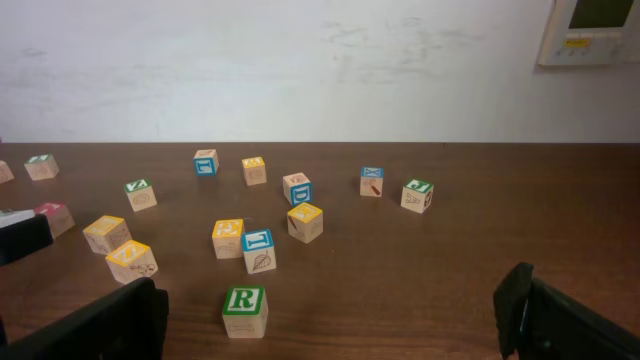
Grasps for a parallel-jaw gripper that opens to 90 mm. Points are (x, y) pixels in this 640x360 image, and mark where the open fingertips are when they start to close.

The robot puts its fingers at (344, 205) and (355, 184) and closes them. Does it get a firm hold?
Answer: No

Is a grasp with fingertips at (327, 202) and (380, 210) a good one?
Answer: No

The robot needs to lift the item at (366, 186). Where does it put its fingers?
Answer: [[346, 192], [395, 183]]

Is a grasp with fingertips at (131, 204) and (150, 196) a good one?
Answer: No

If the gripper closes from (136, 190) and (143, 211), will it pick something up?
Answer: Yes

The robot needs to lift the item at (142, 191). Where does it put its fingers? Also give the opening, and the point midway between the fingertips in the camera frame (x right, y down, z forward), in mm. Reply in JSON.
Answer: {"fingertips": [[124, 207], [157, 193]], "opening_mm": 46, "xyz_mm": [-245, 29, 450]}

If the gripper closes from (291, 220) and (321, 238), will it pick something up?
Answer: Yes

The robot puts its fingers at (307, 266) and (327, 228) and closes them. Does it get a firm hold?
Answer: No

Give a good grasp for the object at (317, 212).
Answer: [[271, 228], [340, 230]]

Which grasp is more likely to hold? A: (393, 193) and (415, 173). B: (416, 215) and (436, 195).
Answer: B

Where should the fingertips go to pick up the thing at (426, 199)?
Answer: [[394, 197], [438, 204]]

